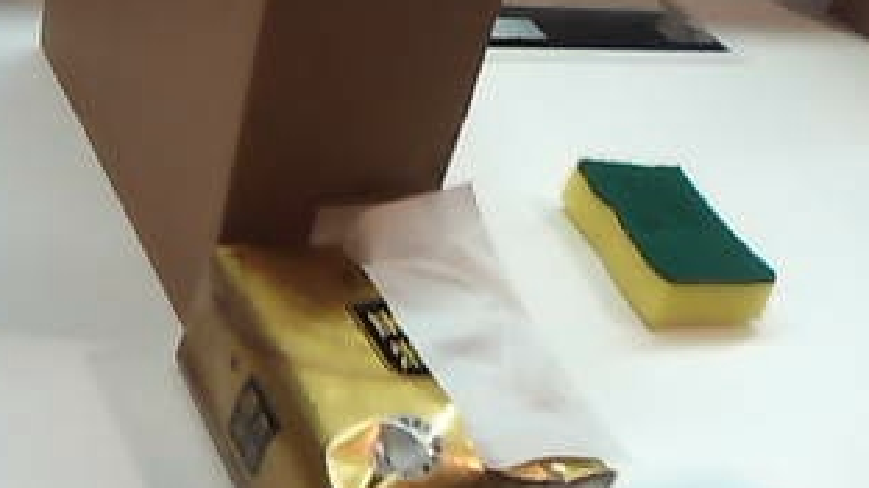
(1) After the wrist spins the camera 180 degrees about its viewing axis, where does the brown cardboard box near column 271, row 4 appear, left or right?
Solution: right
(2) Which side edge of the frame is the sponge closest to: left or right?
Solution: right
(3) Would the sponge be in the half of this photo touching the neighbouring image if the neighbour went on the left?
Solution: no
